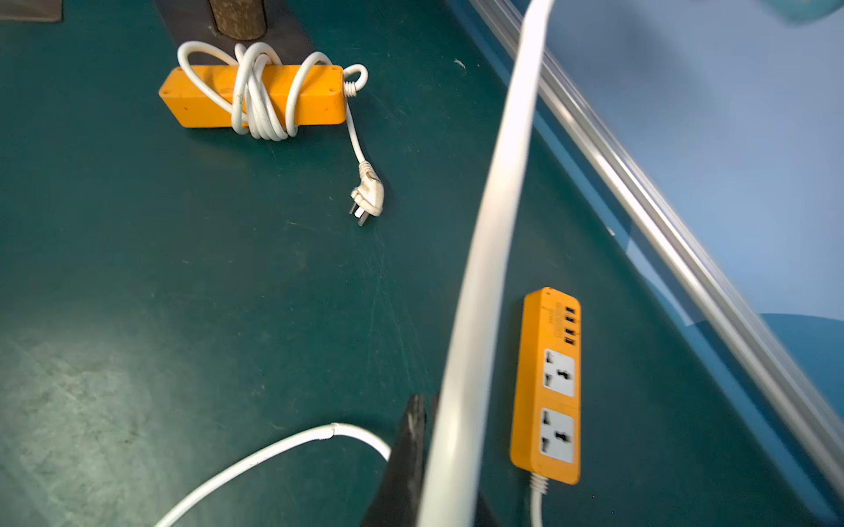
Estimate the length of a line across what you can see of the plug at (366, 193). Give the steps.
True span ≈ 5.9 cm
Edges: (364, 222), (370, 164)
Span in the image = √((370 - 364)² + (222 - 164)²) = 58 px
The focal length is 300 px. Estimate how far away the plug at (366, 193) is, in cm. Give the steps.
Depth = focal length × true span / span in the image = 300 × 5.9 / 58 = 30.5 cm
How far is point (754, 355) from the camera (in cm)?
32.2
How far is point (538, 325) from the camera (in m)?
0.306
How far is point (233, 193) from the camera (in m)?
0.292
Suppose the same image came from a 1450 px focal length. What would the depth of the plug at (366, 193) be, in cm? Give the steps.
Depth = focal length × true span / span in the image = 1450 × 5.9 / 58 = 147.5 cm
